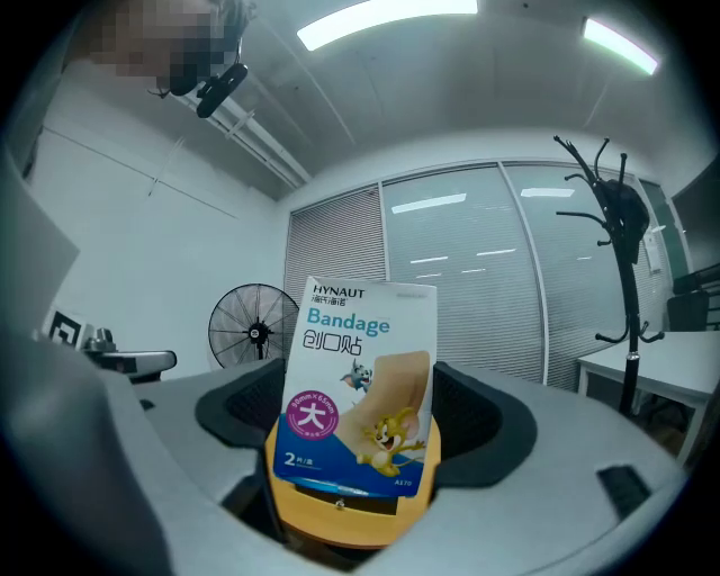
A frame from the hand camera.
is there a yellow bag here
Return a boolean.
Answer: false
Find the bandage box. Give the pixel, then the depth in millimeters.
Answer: (358, 388), 79 mm
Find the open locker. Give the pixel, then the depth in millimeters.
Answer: I can't tell, because I don't see any open locker.
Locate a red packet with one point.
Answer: I can't answer that: there isn't a red packet in the photo.
